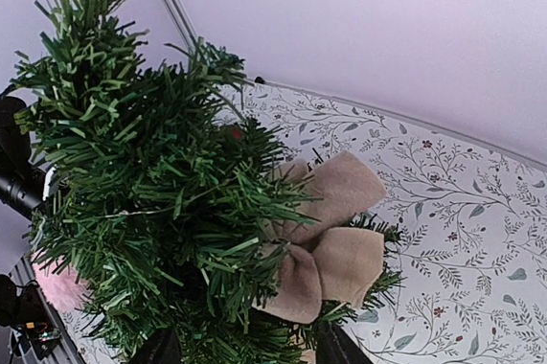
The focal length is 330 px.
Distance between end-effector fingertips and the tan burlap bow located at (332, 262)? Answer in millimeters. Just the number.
80
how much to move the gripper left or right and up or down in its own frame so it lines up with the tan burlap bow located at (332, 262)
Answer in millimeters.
45 to the right, 21 down
